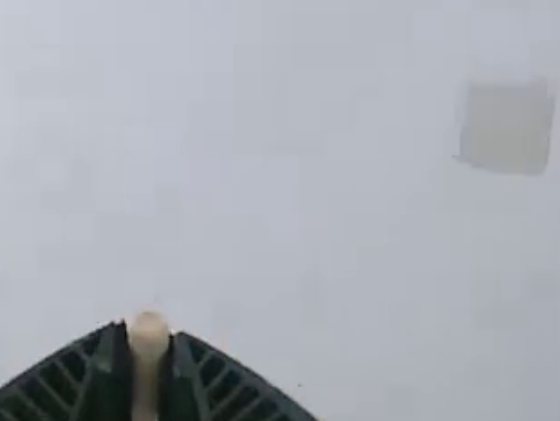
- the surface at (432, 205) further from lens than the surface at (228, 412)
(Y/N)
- Y
